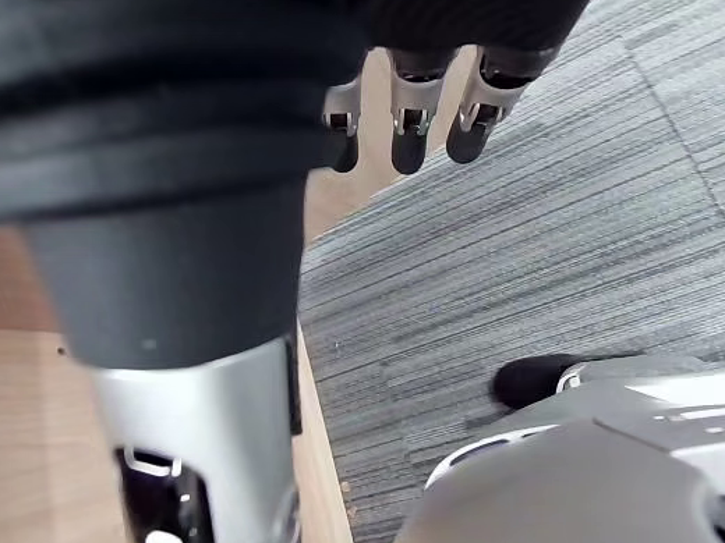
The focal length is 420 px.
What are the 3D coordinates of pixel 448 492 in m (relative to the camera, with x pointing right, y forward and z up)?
(0.015, 0.078, -0.040)

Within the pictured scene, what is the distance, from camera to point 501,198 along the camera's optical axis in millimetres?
642

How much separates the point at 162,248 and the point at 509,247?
61.9 centimetres

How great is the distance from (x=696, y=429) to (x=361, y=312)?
61.5cm

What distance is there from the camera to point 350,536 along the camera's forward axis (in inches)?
24.56

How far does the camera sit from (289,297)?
6.7cm

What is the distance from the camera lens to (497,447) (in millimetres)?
90

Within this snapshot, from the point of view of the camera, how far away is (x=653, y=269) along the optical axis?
553 mm

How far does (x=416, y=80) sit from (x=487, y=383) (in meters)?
0.54

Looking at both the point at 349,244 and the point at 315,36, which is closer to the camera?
the point at 315,36

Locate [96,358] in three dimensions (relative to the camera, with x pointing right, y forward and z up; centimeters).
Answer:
(-4.0, 6.1, -1.3)

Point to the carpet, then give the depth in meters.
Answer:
(580,191), 0.603 meters

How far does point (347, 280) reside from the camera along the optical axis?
70.9 cm

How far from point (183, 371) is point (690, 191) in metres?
0.68

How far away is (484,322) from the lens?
24.28 inches

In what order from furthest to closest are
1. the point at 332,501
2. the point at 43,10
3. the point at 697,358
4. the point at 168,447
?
1. the point at 332,501
2. the point at 697,358
3. the point at 168,447
4. the point at 43,10

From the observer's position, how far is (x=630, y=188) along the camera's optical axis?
0.58 metres

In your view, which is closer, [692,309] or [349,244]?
[692,309]
